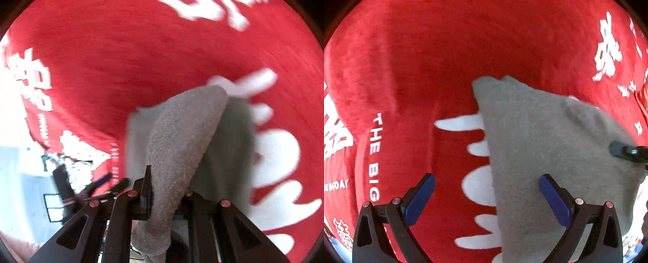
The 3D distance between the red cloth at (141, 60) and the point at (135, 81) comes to 0.053m.
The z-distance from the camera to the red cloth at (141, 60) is 0.188m.
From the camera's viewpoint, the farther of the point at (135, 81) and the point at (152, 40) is the point at (135, 81).
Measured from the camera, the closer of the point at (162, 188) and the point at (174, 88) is the point at (162, 188).
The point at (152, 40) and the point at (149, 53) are 0.026m apart.
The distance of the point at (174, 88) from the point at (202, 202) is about 0.229m.
